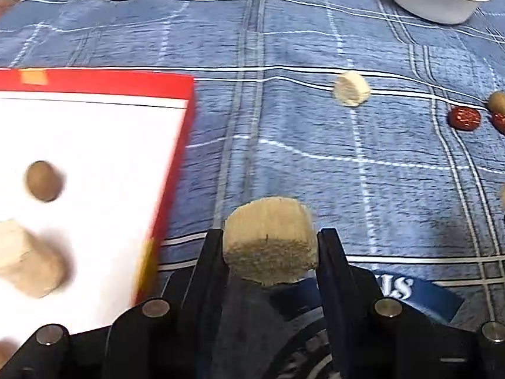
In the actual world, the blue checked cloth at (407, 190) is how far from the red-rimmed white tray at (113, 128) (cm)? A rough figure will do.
19 centimetres
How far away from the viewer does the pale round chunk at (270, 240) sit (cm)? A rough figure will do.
10 centimetres
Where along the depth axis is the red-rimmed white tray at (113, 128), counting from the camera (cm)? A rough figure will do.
23 centimetres
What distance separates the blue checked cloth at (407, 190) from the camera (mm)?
215 millimetres
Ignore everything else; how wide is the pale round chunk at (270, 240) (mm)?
29 millimetres
